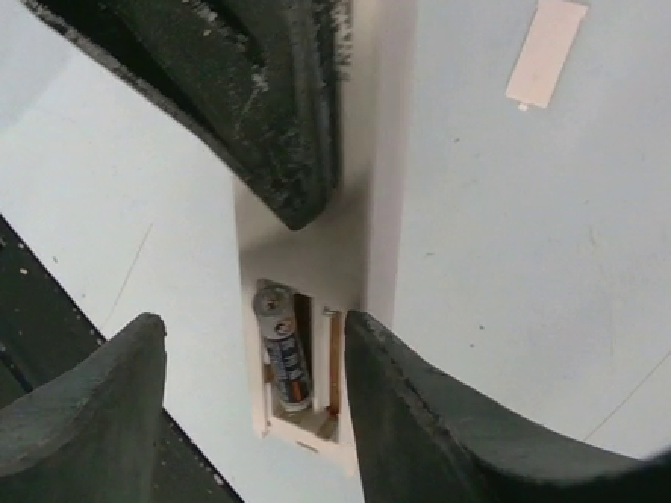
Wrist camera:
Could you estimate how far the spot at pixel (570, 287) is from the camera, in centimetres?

Around 36.7 cm

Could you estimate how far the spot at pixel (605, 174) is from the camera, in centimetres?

Around 37.0 cm

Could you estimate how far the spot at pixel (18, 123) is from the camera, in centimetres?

Around 42.7 cm

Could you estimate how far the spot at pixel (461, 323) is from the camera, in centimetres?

Around 37.4 cm

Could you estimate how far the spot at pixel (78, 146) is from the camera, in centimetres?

Around 41.8 cm

